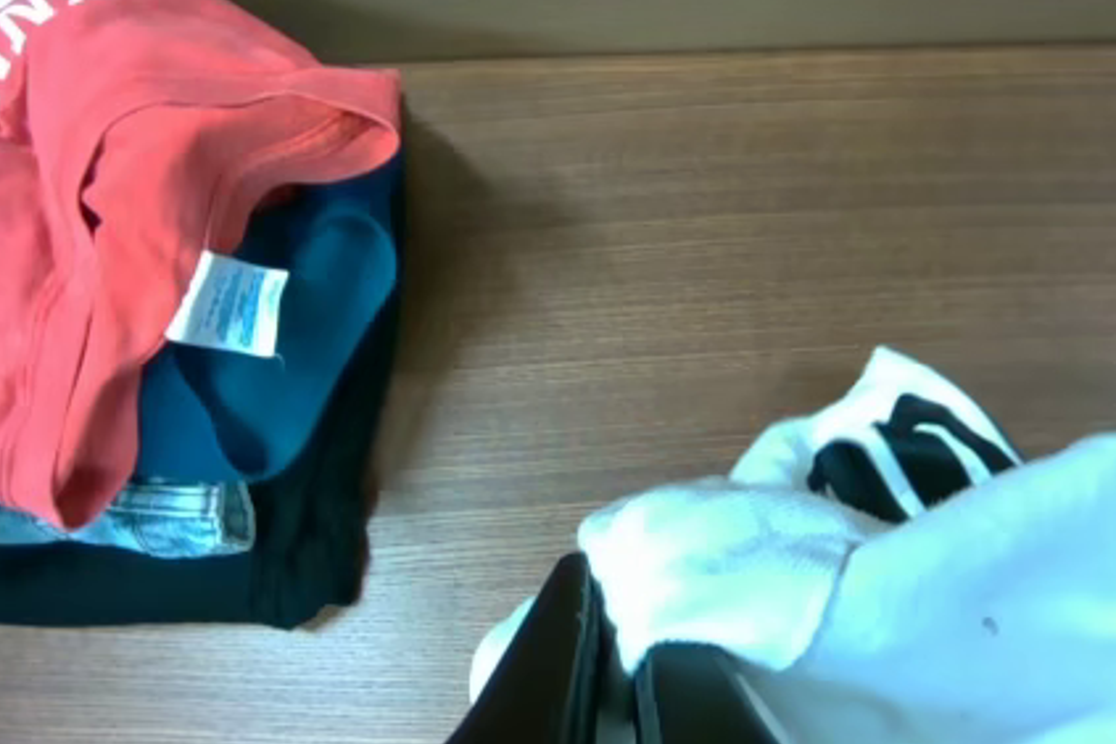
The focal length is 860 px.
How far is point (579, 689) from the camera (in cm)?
6.6
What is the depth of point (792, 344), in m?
0.41
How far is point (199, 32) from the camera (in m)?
0.33
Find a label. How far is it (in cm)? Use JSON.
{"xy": [228, 312], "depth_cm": 31.6}
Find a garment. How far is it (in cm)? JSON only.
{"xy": [51, 146], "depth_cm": 31.1}
